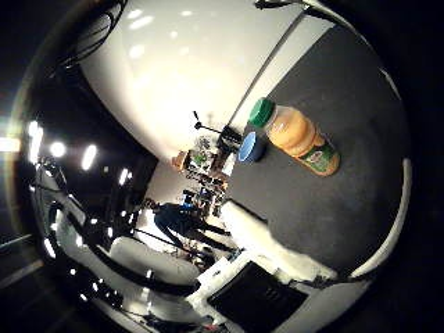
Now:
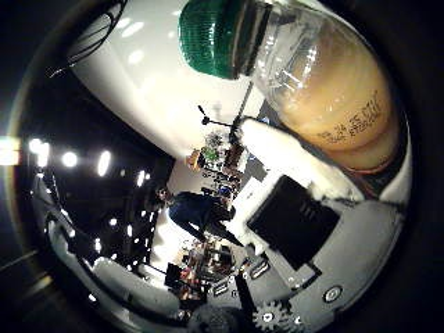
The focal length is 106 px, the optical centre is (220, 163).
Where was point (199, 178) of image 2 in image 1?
[182, 179]
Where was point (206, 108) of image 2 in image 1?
[199, 115]
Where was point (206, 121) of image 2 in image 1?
[198, 126]
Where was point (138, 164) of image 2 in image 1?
[121, 161]
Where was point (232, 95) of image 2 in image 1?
[225, 106]
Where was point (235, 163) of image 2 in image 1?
[221, 166]
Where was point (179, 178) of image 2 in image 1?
[161, 179]
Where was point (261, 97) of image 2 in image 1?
[250, 111]
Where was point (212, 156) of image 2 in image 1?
[200, 159]
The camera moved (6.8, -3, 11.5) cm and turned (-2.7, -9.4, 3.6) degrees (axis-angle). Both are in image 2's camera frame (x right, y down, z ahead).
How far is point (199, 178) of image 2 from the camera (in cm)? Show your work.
In image 1: (182, 179)
Lens distortion: small
Without the rotation = (182, 179) rotated by (2.7, 9.4, -3.6) degrees = (202, 175)
Disparity in x = 202 - 199 = 3 px, too small to triangulate
Depth: about 597.5 cm
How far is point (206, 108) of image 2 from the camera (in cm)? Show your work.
In image 1: (199, 115)
Lens distortion: small
Without the rotation = (199, 115) rotated by (2.7, 9.4, -3.6) degrees = (213, 111)
Disparity in x = 213 - 206 = 7 px, too small to triangulate
Depth: about 113.9 cm
